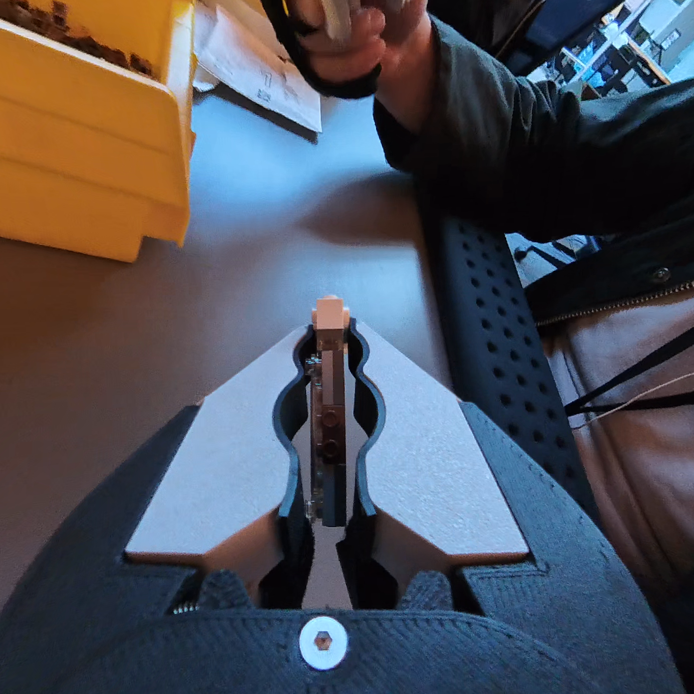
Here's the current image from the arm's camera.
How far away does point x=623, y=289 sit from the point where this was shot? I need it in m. 0.362
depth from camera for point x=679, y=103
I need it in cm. 35.0
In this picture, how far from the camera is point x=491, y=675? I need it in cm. 4.6
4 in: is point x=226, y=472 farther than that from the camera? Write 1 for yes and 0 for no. 0
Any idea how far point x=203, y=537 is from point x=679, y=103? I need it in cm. 47.3
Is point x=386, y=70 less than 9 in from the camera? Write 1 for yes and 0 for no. 0
